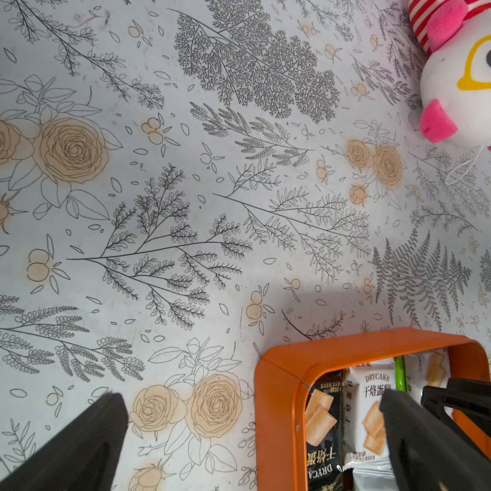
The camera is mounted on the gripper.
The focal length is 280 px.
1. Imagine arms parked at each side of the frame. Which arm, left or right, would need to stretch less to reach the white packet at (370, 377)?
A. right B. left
A
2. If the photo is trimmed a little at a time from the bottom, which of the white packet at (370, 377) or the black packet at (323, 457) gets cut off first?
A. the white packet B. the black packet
B
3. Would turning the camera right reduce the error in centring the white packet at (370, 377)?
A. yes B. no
A
